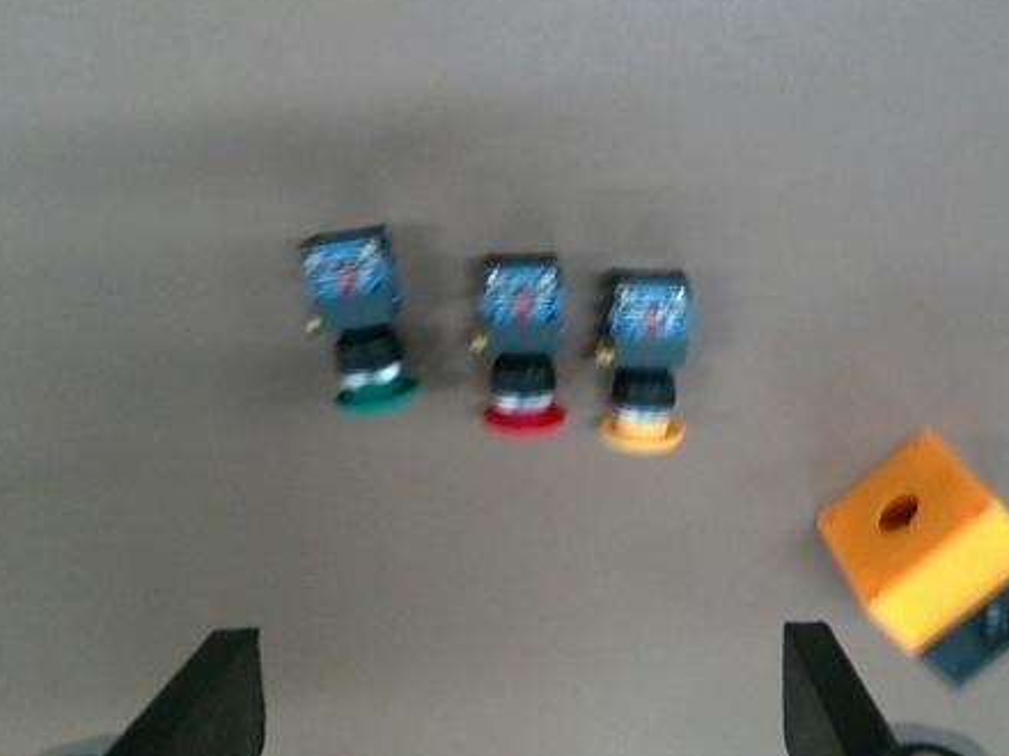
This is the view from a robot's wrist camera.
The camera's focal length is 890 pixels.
<question>Would you mind estimating how wide the orange block is? Reply in plain English.</question>
<answer>0.072 m, roughly.</answer>
<question>Report the depth value at the orange block. Reply in plain English.</question>
<answer>Depth: 0.379 m.</answer>
